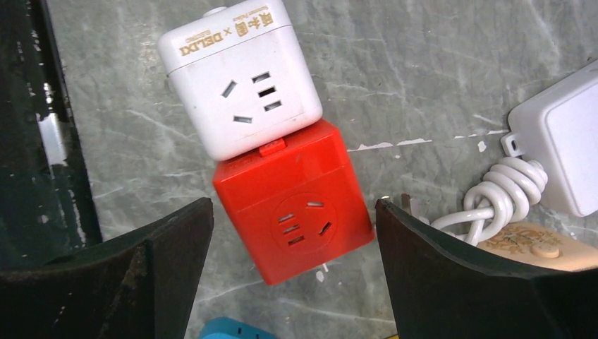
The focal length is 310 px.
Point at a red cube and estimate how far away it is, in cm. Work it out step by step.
Position in the image: (287, 185)
Endpoints: (270, 143), (320, 263)
Size in pixels = √((320 - 270)² + (263 - 143)²) = 130 px
Real size ≈ 6.0 cm
Distance from the camera = focal length · real size / size in pixels = 310 · 6.0 / 130 = 14.3 cm
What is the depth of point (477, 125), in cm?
20.6
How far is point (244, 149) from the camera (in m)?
0.136
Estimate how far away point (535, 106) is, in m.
0.187
